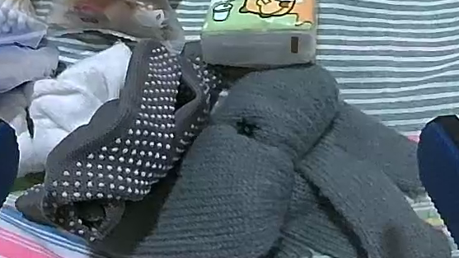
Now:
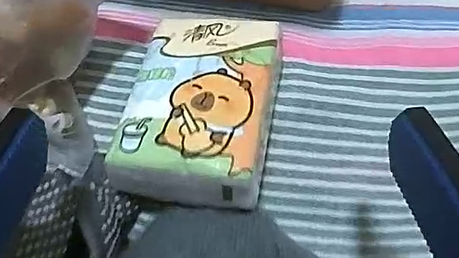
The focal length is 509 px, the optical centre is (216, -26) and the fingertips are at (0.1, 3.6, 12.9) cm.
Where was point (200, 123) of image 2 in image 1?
out of view
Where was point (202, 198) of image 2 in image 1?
[274, 57]
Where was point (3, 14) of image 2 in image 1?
out of view
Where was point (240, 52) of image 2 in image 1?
out of view
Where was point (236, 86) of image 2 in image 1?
out of view
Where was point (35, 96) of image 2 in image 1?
out of view
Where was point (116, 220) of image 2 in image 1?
[209, 82]
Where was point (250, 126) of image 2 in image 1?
out of view
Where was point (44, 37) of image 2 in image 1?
out of view
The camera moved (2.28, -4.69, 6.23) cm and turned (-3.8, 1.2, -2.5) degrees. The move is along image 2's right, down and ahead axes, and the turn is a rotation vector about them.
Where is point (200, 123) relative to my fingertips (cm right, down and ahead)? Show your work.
Same point in image 1: out of view, so can't triangulate
Depth ≈ 14.6 cm
Right of the camera = (x - centre x) × depth / focal length = (200 - 216) × 14.6 / 509 = -0.5 cm
Down from the camera = (y - centre y) × depth / focal length = (123 - (-26)) × 14.6 / 509 = 4.3 cm
Offset = (right, down, depth) - fingertips = (-0.5, 4.3, 14.6) - (0.1, 3.6, 12.9) = (-0.6, 0.7, 1.7) cm
Would the fingertips close on that exact spot? maybe
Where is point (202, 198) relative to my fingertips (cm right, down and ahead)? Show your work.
Same point in image 1: (274, 57)
Lens distortion: too large to triangulate
Depth ≈ 14.2 cm
Right of the camera ≈ -0.4 cm
Down from the camera ≈ 6.7 cm
Offset = (right, down, depth) - fingertips = (-0.4, 6.7, 14.2) - (0.1, 3.6, 12.9) = (-0.5, 3.1, 1.3) cm
Would the fingertips close on that exact spot? no
